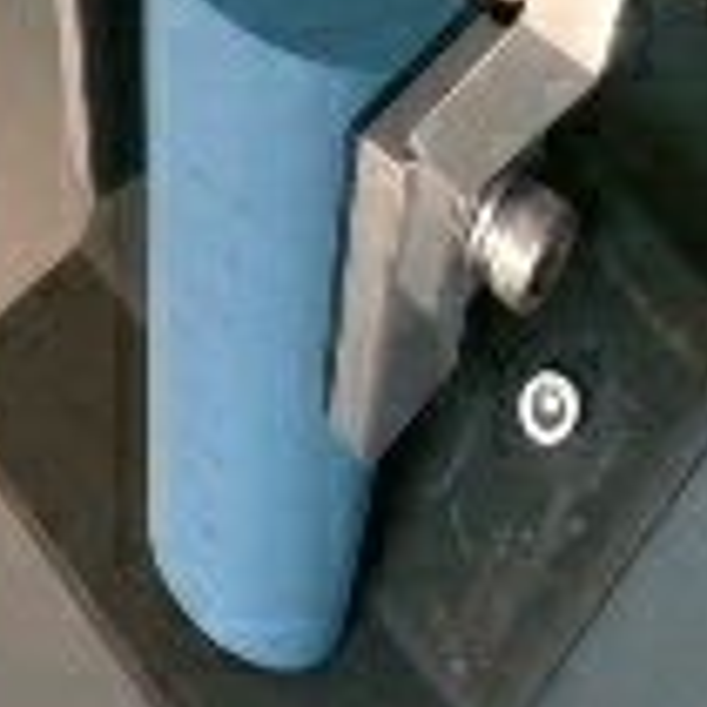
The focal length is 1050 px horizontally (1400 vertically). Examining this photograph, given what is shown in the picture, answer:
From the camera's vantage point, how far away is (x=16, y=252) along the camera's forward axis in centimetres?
24.5

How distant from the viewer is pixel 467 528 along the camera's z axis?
0.195 metres

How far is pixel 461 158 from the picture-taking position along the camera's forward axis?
0.106m

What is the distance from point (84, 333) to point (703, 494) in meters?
0.122

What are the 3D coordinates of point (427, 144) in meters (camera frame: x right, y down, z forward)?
(0.007, -0.015, 0.108)

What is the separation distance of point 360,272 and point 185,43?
28 millimetres

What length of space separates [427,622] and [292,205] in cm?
9.0

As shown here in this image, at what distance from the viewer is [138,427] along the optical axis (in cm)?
21.2

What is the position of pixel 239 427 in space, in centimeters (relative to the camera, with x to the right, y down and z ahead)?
(-1.7, 0.8, 15.1)

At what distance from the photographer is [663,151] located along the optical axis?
0.187 meters

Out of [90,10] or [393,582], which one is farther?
[393,582]

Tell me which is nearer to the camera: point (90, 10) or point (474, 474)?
point (90, 10)

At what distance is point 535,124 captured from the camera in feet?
0.349

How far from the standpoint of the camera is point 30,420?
20.8 cm

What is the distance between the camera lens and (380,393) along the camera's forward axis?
13.1 centimetres

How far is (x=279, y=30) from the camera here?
0.387ft

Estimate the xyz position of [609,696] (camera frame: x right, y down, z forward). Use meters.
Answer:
(0.045, 0.046, 0.193)

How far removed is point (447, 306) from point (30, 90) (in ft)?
0.506

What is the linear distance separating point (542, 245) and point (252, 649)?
0.099 metres

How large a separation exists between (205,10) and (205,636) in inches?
4.07
